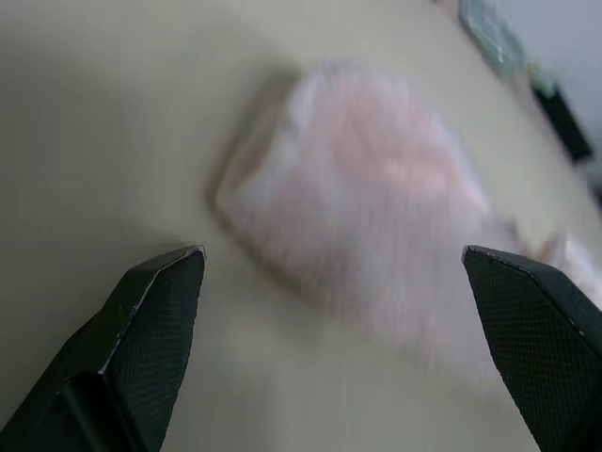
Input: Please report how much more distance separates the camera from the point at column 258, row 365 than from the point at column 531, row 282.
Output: roughly 29 mm
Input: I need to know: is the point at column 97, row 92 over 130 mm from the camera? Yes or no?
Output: no
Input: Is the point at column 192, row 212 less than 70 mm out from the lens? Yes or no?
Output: no
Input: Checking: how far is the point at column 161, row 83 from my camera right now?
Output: roughly 109 mm
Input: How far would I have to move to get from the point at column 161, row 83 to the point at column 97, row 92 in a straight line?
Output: roughly 20 mm
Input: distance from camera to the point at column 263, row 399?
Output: roughly 99 mm
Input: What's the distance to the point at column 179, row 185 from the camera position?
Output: roughly 102 mm
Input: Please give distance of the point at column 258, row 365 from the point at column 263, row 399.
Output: roughly 9 mm
